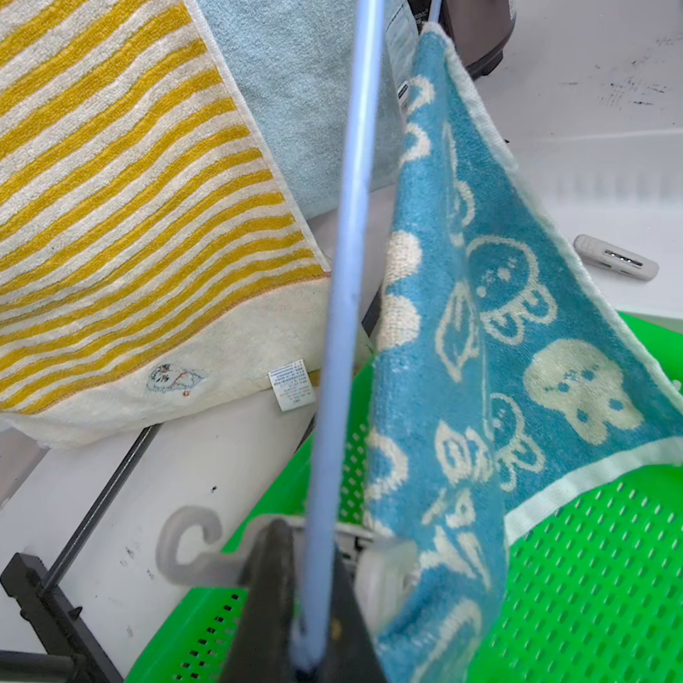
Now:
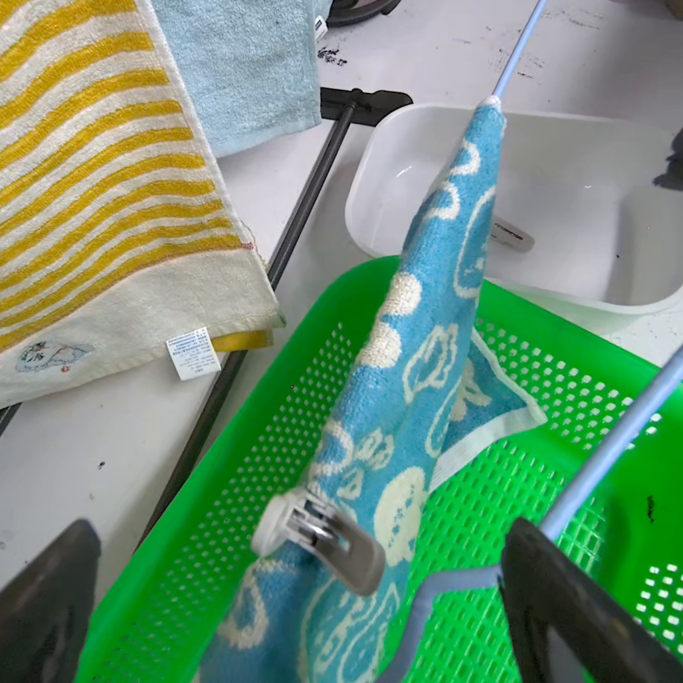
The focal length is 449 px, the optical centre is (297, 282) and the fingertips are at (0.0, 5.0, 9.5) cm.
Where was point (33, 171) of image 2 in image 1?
[156, 212]
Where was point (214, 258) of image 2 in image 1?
[303, 289]
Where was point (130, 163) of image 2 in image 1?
[228, 205]
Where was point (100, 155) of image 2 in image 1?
[205, 199]
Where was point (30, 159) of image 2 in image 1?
[154, 202]
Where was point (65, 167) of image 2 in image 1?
[179, 209]
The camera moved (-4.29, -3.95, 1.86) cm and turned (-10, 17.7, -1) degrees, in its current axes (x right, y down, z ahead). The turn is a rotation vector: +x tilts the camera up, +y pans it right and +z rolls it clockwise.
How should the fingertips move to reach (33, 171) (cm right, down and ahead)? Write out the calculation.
Same point in image 1: (156, 212)
Lens distortion: small
Without the rotation = (156, 212) rotated by (10, -17.7, 1) degrees = (-29, 104)
Parallax in y = 104 - 171 = -67 px
Pixels from centre = 104 - 282 = -178 px
Depth = (focal length * move down - pixels from centre * move ahead) / parallax = (449 * (-3.95) - (-178) * 1.86) / (-67) = (-1773.55 - (-331.08)) / (-67) = -1442.47 / (-67) = 21.5 cm
Right of the camera ~ -12.6 cm
Down from the camera ~ -5.0 cm
Offset = (right, down, depth) - fingertips = (-12.6, -5.0, 21.5) - (0.0, 5.0, 9.5) = (-12.6, -10.0, 12.0) cm
Between the fingers? no
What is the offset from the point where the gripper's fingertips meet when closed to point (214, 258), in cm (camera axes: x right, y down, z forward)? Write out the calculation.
Same point in image 1: (303, 289)
Lens distortion: small
Without the rotation = (303, 289) rotated by (10, -17.7, 1) degrees = (160, 207)
Parallax in x = 160 - 214 = -54 px
Pixels from centre = 160 - 297 = -137 px
Depth = (focal length * move right - pixels from centre * move ahead) / parallax = (449 * (-4.29) - (-137) * 1.86) / (-54) = (-1926.21 - (-254.82)) / (-54) = -1671.39 / (-54) = 31.0 cm
Right of the camera ~ -5.7 cm
Down from the camera ~ -1.5 cm
Offset = (right, down, depth) - fingertips = (-5.7, -1.5, 31.0) - (0.0, 5.0, 9.5) = (-5.7, -6.5, 21.5) cm
Between the fingers? no
